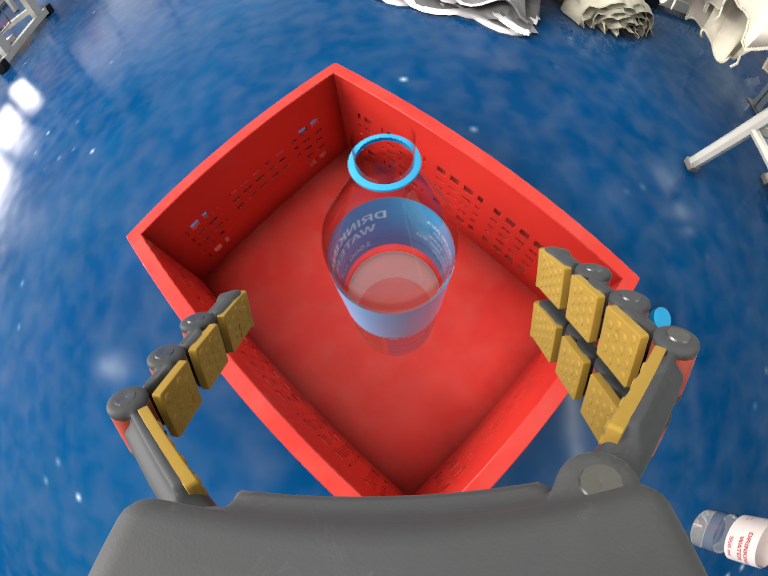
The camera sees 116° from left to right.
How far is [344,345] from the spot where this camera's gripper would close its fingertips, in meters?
0.289

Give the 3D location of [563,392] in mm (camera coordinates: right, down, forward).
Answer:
(145, 85, 275)

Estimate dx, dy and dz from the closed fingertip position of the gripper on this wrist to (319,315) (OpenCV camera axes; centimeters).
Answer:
(-8.3, 2.8, 29.0)

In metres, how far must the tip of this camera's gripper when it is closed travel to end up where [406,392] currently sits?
0.282

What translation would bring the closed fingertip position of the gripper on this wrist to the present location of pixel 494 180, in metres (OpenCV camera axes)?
(0.105, -0.111, 0.182)

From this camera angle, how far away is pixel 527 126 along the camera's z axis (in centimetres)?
55.9

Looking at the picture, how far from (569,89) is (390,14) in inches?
16.43

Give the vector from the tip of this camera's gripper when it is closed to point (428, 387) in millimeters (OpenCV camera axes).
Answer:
(48, 110, 257)

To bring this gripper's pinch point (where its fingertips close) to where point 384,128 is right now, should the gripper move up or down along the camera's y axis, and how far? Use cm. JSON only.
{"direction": "up", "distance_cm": 19.6}

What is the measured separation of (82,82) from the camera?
719mm

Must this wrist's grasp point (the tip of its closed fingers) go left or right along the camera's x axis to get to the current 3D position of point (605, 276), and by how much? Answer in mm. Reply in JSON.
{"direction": "right", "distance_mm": 78}

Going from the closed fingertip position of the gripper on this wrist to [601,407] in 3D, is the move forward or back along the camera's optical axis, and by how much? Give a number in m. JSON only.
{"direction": "back", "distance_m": 0.064}

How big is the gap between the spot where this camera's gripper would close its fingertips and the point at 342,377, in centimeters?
28.8

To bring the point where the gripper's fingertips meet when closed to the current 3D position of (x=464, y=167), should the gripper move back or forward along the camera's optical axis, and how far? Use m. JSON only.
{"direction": "forward", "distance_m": 0.203}

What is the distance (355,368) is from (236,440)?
0.180 metres

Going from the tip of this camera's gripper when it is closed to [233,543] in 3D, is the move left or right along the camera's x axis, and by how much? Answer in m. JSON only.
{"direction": "left", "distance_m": 0.024}

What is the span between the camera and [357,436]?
1.347ft

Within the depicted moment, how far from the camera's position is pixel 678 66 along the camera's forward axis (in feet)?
2.079

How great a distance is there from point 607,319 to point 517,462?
1.213ft

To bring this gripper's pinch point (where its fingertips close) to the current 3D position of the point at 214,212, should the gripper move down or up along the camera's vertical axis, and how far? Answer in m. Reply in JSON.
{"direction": "up", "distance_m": 0.096}
